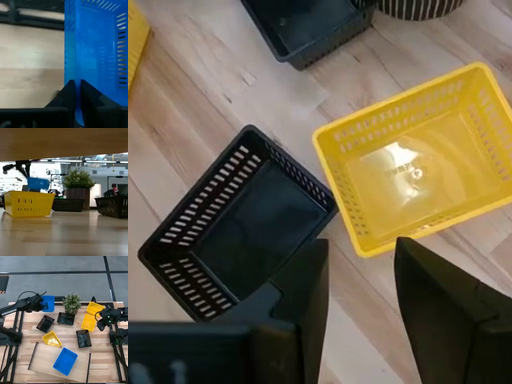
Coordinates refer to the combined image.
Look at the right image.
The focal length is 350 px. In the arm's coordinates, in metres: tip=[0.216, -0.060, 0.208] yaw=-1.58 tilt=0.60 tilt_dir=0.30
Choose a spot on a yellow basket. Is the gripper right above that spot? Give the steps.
Yellow basket: pixel (428, 175)
Where the gripper would land: (391, 264)
Offset right in the image ≈ 0.037 m
Offset up in the image ≈ 0.082 m
Image right, in the arm's axes = (cos(yaw), sin(yaw)) = (cos(-1.58), sin(-1.58)) = (-0.009, -1.000)
Image up, in the arm's axes = (-sin(yaw), cos(yaw)) = (1.000, -0.009)
Move = offset right × image right + offset up × image up = 0.037 × (-0.009, -1.000) + 0.082 × (1.000, -0.009) = (0.082, -0.038) m
New position = tip + move = (0.216, -0.060) + (0.082, -0.038) = (0.298, -0.098) m
Distance to move = √(0.082² + (-0.038)²) = 0.090 m
Lined up (within 0.02 m)? 0.090 ≥ 0.02, so no
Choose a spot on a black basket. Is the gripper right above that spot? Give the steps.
Black basket: pixel (241, 231)
Where the gripper would land: (391, 264)
Offset right in the image ≈ -0.146 m
Offset up in the image ≈ 0.033 m
Image right, in the arm's axes = (cos(yaw), sin(yaw)) = (cos(-1.58), sin(-1.58)) = (-0.009, -1.000)
Image up, in the arm's axes = (-sin(yaw), cos(yaw)) = (1.000, -0.009)
Move = offset right × image right + offset up × image up = -0.146 × (-0.009, -1.000) + 0.033 × (1.000, -0.009) = (0.034, 0.146) m
New position = tip + move = (0.216, -0.060) + (0.034, 0.146) = (0.250, 0.086) m
Distance to move = √(0.034² + 0.146²) = 0.150 m
Lined up (within 0.02 m)? 0.150 ≥ 0.02, so no
